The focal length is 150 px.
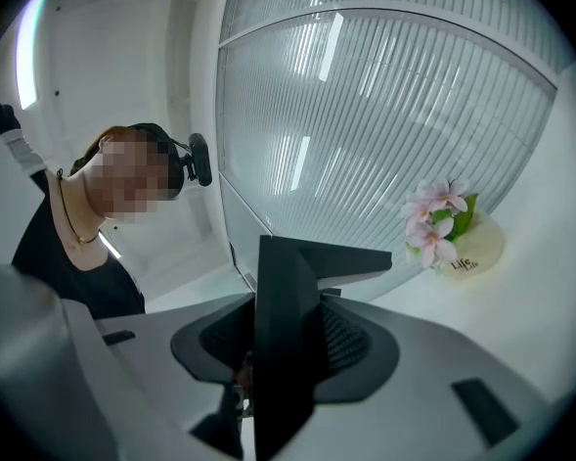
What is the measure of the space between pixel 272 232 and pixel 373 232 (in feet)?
2.086

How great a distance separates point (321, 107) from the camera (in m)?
0.399

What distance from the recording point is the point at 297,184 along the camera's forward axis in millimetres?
637

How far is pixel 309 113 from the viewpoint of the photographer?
1.442 feet

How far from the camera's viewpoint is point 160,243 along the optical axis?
7.772 feet

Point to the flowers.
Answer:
[442,224]

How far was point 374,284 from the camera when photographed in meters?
0.517

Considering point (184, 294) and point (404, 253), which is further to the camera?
point (184, 294)

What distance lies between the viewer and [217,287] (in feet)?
8.822

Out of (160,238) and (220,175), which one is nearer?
(220,175)

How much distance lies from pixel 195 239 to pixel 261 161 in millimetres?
2950

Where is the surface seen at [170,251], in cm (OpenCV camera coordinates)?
(-253.5, 47.1, 267.3)

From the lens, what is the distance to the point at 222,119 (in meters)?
0.939

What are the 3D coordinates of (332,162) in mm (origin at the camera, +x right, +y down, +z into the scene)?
(156, -230, 468)

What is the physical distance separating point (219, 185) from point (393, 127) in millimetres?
1525

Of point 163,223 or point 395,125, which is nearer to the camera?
point 395,125

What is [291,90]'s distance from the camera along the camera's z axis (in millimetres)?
438

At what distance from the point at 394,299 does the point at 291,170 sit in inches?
25.02
